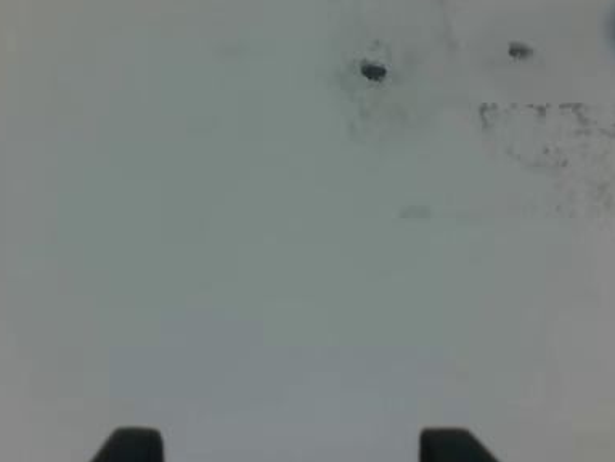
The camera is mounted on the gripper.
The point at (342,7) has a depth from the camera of 16 inches.
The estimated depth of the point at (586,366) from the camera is 13 inches.
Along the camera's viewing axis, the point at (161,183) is 14 inches out.
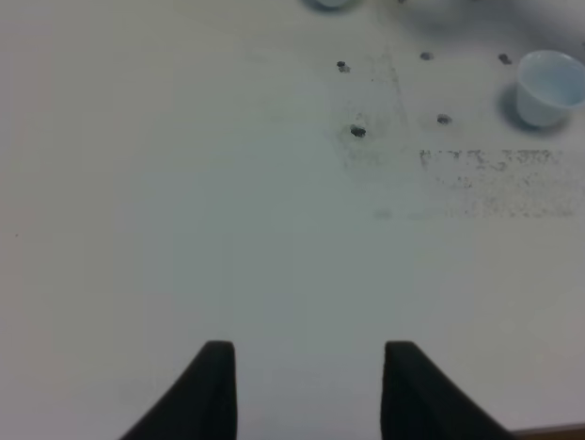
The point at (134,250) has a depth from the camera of 13 inches.
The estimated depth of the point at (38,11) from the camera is 17 inches.
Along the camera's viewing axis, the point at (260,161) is 15 inches out.
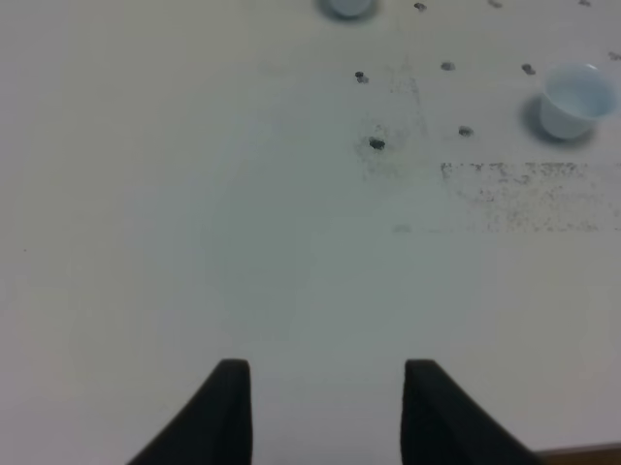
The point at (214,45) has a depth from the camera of 17 inches.
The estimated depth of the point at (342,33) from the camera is 17 inches.
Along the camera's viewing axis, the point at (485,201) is 14 inches out.
